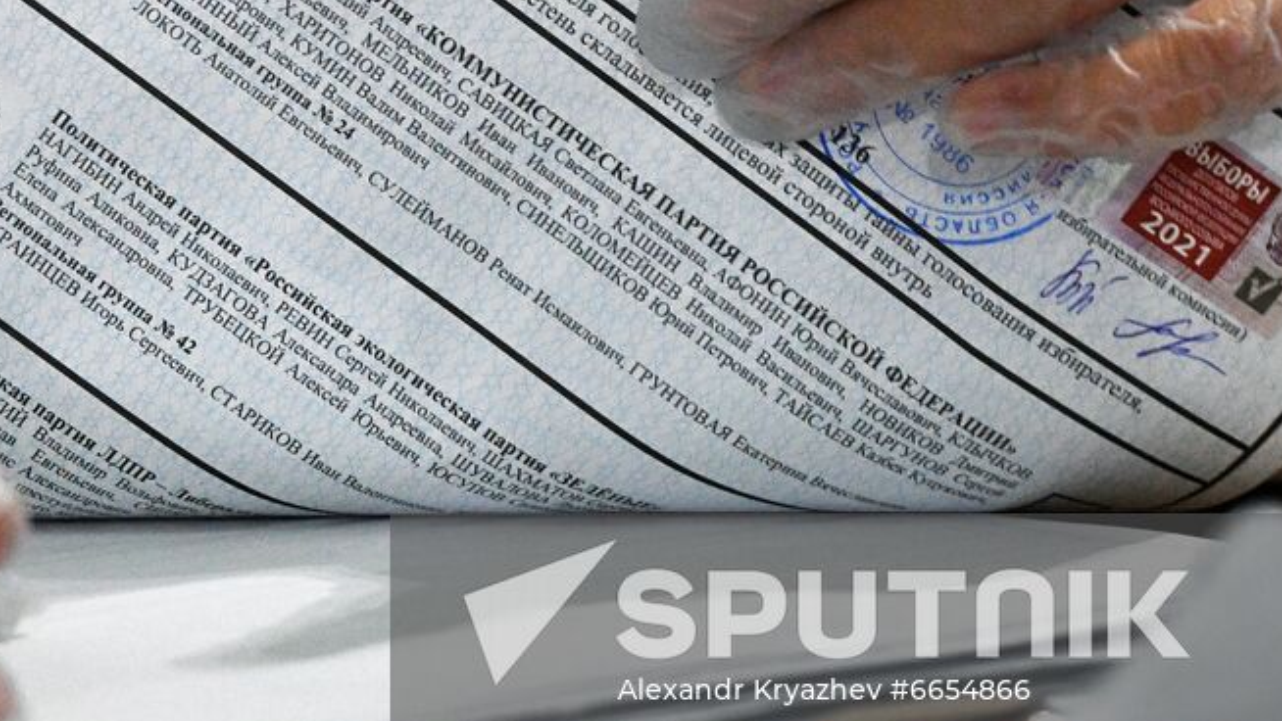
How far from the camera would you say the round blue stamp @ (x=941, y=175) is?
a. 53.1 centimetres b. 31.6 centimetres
a
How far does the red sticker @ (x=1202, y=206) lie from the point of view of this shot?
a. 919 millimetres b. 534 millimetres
b
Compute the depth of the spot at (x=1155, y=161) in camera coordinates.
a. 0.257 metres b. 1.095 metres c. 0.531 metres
c
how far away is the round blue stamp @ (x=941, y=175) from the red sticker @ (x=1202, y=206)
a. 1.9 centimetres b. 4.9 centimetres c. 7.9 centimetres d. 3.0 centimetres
b
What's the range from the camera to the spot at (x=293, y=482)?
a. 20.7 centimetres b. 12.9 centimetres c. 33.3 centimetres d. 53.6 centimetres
d
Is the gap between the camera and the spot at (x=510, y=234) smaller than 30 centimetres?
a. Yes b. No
b
